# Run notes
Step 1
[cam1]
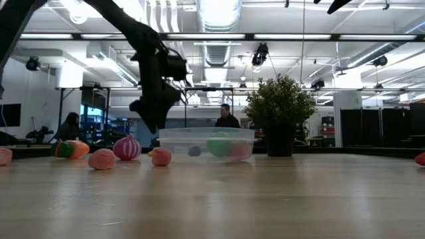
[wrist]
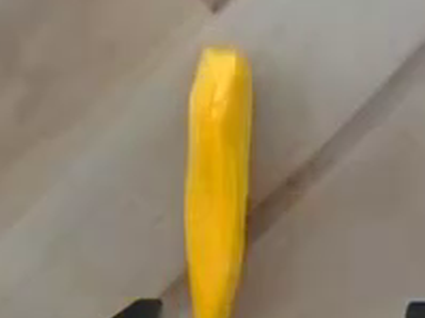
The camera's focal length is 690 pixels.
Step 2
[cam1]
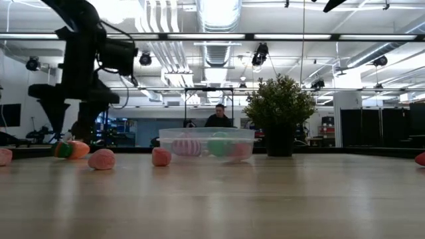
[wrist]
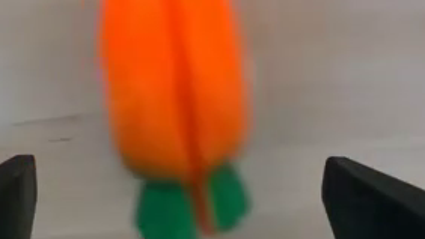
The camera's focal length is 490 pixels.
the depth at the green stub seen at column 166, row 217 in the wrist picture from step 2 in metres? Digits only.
0.140
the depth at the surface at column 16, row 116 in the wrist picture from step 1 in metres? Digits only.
0.165
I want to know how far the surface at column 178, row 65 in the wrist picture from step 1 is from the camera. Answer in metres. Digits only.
0.166
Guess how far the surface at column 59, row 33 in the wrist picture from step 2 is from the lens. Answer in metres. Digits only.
0.149
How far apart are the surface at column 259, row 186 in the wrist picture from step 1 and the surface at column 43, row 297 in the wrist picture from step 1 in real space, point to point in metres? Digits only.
0.060
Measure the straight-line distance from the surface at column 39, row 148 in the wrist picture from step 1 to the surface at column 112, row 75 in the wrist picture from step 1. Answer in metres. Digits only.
0.025
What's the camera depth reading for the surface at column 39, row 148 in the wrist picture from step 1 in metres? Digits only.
0.167
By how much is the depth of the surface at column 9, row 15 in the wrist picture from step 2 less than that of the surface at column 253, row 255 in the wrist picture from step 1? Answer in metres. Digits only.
0.025
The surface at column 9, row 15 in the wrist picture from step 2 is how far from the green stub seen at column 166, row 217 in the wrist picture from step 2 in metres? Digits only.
0.079
